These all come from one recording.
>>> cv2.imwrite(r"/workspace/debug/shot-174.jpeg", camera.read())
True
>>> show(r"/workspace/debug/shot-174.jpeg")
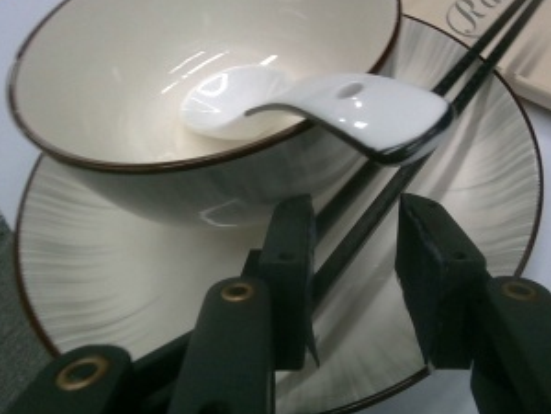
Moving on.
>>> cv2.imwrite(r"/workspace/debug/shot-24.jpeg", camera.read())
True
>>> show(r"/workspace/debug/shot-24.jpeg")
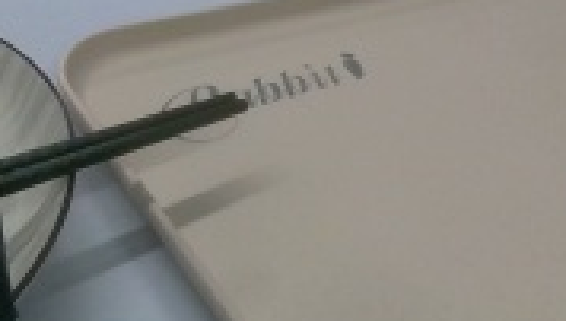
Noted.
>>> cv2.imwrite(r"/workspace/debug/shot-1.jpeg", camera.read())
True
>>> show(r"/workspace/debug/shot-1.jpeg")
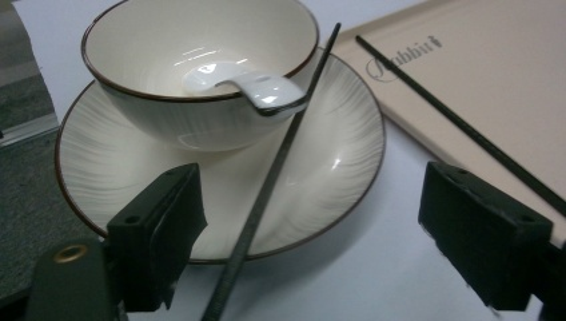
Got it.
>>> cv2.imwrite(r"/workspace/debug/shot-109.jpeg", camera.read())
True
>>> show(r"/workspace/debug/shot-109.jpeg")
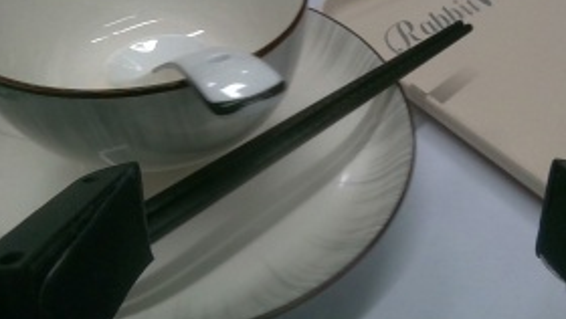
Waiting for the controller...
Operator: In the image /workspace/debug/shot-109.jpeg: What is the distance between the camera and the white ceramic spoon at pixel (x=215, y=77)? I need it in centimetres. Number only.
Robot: 9.9
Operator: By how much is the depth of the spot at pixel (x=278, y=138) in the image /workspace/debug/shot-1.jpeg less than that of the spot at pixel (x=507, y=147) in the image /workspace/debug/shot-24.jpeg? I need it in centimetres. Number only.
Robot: 8.3
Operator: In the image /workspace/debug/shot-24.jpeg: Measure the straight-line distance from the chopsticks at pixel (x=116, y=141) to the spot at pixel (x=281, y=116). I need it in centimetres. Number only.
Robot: 9.0
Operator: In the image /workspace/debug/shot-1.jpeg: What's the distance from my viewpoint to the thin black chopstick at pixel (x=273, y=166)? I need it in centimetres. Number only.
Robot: 17.3
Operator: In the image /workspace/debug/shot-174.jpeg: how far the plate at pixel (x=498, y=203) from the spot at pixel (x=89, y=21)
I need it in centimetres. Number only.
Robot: 15.6
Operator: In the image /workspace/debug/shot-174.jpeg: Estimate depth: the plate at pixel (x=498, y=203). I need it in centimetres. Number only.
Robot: 12.8
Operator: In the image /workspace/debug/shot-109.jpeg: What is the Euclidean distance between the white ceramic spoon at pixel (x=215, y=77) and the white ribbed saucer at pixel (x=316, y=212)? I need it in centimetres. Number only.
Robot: 8.5
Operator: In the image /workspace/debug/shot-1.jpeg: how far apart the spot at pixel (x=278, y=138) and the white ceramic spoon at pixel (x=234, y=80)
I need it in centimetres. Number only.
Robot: 8.0
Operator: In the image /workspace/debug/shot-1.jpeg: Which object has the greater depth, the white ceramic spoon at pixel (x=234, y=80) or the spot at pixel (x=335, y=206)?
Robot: spot at pixel (x=335, y=206)
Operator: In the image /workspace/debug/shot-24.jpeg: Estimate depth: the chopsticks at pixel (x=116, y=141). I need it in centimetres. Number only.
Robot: 19.0
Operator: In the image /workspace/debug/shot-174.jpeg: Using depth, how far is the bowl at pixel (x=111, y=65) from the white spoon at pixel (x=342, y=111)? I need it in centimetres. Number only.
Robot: 10.9
